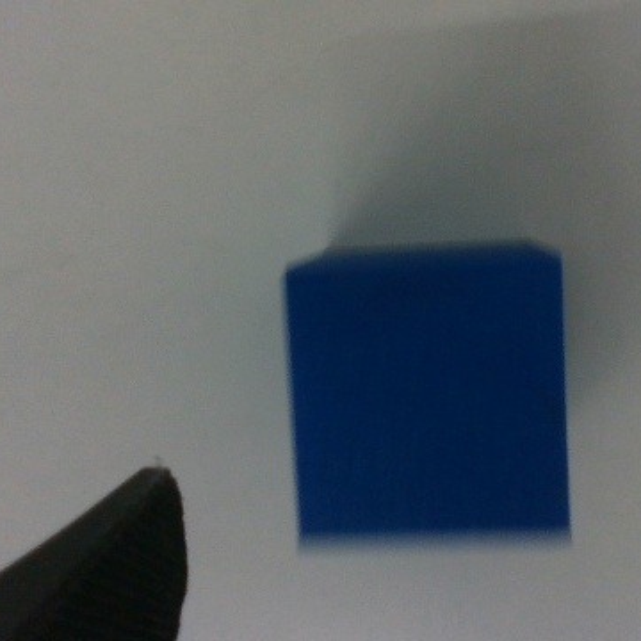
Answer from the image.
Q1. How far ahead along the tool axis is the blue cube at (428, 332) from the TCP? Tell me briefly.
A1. 3.0 centimetres or so.

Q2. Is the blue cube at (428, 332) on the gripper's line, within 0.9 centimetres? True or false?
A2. False.

